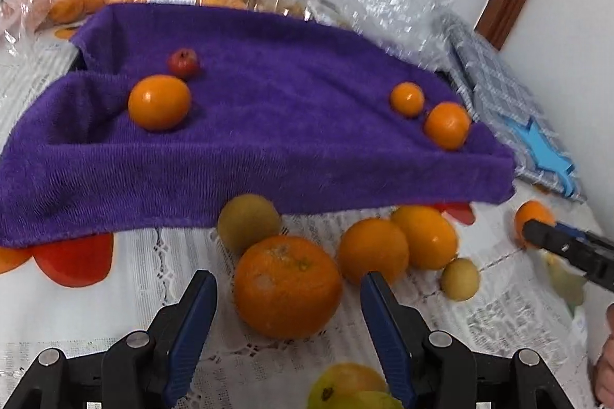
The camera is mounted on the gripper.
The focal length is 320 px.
**Question:** Pretend the robot grabs the small red fruit at (183, 62) and brings it to the large orange at (286, 281). Does the gripper carry it left or right in the frame?
**Answer:** right

**Question:** Taking the purple towel at (292, 120) as the reference point, is the small red fruit at (183, 62) to the right or to the left in the picture?
**Answer:** left

**Question:** With the large orange at (286, 281) as the destination, does the small red fruit at (183, 62) travel closer to the camera or farther from the camera?
**Answer:** closer

**Question:** To be at the large orange at (286, 281), must the purple towel at (292, 120) go farther from the camera or closer to it?
**Answer:** closer

**Question:** In the image, to move the small red fruit at (183, 62) to the large orange at (286, 281), is the direction down or up?
**Answer:** down

**Question:** If someone slid the large orange at (286, 281) over to the purple towel at (292, 120), would it travel up or down in the frame?
**Answer:** up

**Question:** Estimate the width of the large orange at (286, 281): is it below 9 cm? Answer yes or no.
**Answer:** yes

